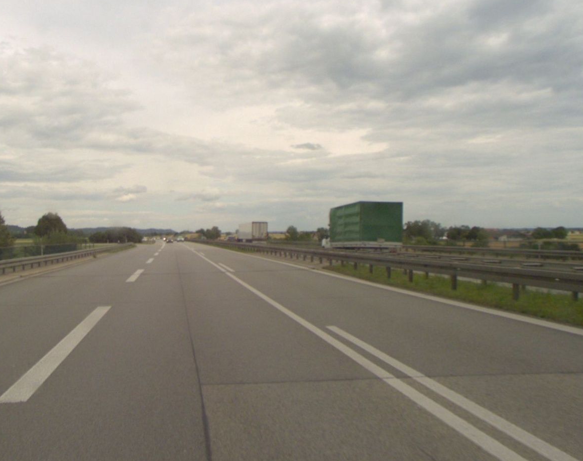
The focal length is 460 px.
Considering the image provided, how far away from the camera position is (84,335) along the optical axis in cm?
723

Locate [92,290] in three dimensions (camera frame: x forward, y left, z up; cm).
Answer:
(1362, 638, -191)

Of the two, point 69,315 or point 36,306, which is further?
point 36,306

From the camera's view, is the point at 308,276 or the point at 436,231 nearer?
the point at 308,276

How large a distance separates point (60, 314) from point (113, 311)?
1185 millimetres

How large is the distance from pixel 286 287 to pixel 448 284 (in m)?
4.34

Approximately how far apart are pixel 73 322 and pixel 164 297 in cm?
355

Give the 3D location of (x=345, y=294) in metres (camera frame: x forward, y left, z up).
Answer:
(12.45, -1.24, -1.64)

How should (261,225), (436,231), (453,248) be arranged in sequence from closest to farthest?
(436,231) → (453,248) → (261,225)

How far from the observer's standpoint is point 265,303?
10838 millimetres

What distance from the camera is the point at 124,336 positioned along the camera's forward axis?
23.8 ft

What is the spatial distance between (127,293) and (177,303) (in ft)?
9.51

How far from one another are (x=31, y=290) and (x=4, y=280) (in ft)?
10.6

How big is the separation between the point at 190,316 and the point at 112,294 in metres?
4.71

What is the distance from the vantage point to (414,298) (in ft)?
38.3

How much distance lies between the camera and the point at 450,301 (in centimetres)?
1112

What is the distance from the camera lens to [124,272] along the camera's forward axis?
20.4 m

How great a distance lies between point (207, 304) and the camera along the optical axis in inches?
417

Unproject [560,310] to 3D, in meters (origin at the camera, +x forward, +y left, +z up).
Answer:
(9.94, -4.70, -1.49)

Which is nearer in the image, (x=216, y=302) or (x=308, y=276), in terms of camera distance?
(x=216, y=302)

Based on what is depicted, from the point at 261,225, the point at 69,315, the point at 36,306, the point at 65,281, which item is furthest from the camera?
the point at 261,225

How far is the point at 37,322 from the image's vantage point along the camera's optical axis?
327 inches

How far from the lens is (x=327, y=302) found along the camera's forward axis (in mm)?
11169
